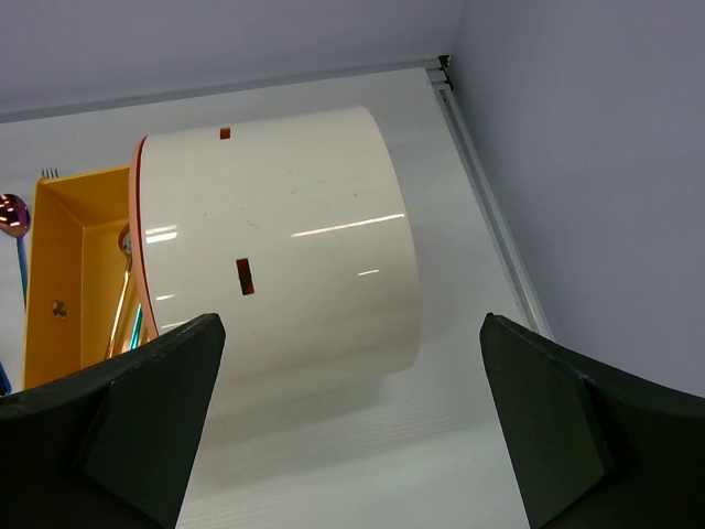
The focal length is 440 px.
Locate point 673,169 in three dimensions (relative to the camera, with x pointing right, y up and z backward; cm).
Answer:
(26.3, 7.6, -34.7)

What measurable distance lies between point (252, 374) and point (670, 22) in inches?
15.92

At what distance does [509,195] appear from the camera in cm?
57.9

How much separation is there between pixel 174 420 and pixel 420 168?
1.726 feet

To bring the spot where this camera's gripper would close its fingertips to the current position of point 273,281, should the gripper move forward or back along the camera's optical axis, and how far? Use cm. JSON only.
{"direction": "forward", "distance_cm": 11.1}

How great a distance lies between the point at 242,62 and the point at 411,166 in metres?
0.300

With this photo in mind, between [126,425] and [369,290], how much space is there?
193 millimetres

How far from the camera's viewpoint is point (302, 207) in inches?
10.55

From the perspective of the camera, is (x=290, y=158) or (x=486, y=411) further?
(x=486, y=411)

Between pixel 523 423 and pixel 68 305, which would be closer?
pixel 523 423

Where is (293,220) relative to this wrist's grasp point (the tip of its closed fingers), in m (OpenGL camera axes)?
(-0.034, 0.046, -0.116)

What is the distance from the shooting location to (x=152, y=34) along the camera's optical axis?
57.9 centimetres

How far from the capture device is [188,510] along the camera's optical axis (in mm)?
410

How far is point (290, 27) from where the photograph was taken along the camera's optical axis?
60.9 centimetres

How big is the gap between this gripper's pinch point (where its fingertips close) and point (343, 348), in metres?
0.143

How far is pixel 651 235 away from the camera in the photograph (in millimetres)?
377

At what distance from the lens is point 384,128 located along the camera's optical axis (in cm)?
61.7

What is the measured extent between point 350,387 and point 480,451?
0.480ft

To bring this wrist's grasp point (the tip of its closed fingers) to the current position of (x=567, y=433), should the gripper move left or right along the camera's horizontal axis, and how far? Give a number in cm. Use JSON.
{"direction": "right", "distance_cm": 4.5}

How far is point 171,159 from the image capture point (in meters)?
0.282

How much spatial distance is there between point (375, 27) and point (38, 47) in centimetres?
45.8

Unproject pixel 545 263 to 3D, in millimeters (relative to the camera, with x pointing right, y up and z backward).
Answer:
(241, -1, -528)

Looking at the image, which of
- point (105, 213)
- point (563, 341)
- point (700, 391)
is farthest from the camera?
point (563, 341)

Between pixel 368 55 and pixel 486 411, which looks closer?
pixel 486 411

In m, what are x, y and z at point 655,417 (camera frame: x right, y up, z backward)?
(0.045, -0.022, -0.062)

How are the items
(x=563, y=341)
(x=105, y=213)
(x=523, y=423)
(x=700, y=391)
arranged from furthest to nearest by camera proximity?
1. (x=563, y=341)
2. (x=105, y=213)
3. (x=700, y=391)
4. (x=523, y=423)

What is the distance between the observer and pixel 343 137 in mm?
296
